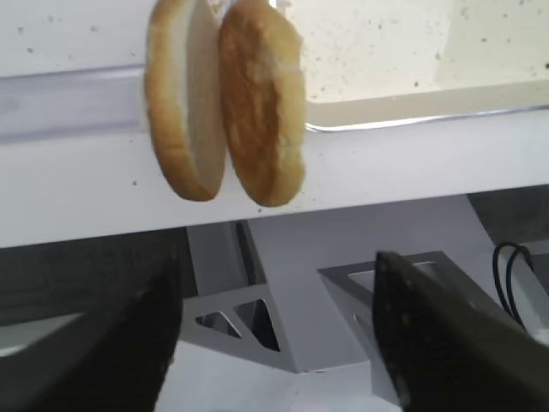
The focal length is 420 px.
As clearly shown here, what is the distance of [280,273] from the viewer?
51.7cm

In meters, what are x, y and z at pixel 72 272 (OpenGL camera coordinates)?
(-0.496, -0.211, -1.035)

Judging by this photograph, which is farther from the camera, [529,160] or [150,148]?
[529,160]

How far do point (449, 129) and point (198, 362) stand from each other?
9.28 inches

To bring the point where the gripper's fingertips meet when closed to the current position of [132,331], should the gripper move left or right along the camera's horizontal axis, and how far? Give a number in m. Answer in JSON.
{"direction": "left", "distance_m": 0.030}

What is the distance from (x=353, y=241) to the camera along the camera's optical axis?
0.55 meters

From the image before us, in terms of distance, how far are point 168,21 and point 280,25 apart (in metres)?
0.04

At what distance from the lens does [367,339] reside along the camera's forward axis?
417 mm

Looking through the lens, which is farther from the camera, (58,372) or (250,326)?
(250,326)

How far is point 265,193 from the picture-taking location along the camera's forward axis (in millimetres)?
178

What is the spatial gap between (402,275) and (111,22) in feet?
0.62

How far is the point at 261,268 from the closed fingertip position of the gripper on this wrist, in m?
0.42

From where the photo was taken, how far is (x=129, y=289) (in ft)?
0.31

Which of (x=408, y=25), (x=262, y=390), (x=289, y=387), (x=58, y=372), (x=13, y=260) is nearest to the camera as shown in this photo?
(x=58, y=372)

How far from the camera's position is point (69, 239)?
25.7 centimetres

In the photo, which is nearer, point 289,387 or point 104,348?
point 104,348

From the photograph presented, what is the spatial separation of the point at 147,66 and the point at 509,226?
128.3 centimetres

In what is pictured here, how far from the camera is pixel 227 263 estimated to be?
687mm

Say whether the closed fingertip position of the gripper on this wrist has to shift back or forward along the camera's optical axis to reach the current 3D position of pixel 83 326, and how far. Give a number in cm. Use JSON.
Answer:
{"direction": "back", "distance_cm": 4.2}

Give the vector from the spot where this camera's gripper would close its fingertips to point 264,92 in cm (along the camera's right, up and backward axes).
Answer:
(-0.5, 6.3, -3.6)

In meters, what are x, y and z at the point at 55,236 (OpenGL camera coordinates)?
(-0.132, -0.030, -0.255)

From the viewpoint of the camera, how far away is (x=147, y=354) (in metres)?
0.09

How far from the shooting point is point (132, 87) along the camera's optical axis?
0.23 meters

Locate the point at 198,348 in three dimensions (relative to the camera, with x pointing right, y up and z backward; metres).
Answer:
(-0.055, -0.116, -0.301)

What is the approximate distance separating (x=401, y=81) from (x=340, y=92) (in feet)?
0.12

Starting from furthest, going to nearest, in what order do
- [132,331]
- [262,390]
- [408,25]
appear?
[262,390] → [408,25] → [132,331]

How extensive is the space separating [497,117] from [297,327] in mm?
298
